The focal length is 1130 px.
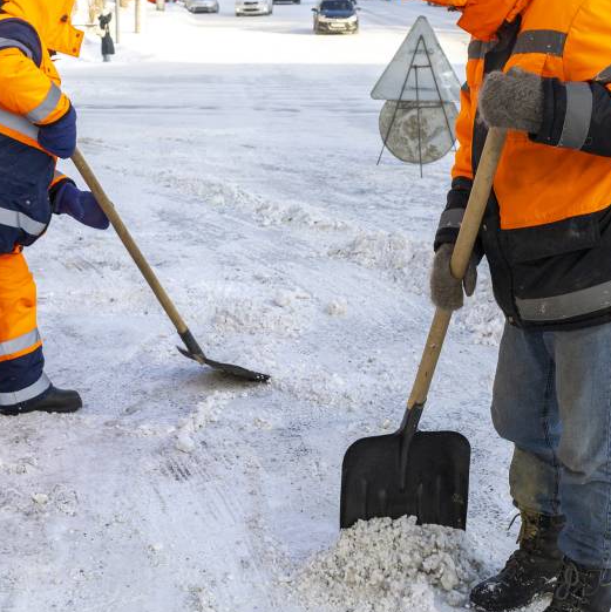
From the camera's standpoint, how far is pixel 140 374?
4768 mm

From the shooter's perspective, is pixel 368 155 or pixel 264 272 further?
pixel 368 155

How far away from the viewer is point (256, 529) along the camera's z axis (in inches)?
135

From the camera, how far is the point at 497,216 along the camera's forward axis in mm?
2673

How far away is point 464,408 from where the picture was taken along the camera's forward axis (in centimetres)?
436

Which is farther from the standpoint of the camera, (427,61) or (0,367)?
(427,61)

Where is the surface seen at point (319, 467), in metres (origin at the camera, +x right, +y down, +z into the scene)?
(0.05, 0.55, 3.86)

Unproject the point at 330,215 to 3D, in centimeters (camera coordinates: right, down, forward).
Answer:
(17, -62, 765)

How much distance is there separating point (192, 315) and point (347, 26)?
1139 inches

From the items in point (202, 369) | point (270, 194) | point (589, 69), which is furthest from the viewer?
point (270, 194)

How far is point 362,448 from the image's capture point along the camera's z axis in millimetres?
3073

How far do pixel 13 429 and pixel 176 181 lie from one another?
4914 mm

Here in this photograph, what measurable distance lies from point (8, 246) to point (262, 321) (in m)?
1.66

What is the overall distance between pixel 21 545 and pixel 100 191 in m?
1.41

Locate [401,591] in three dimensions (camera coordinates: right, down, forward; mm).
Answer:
(248, 738, 2959)

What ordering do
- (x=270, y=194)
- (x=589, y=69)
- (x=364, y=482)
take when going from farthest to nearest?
1. (x=270, y=194)
2. (x=364, y=482)
3. (x=589, y=69)

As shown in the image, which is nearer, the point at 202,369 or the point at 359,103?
the point at 202,369

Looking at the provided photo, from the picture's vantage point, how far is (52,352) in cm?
502

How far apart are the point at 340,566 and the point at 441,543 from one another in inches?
11.0

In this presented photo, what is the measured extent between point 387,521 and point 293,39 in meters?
29.1

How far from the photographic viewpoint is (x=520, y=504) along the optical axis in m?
2.98

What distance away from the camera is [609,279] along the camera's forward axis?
2522mm

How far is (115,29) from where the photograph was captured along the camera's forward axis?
29.5 m
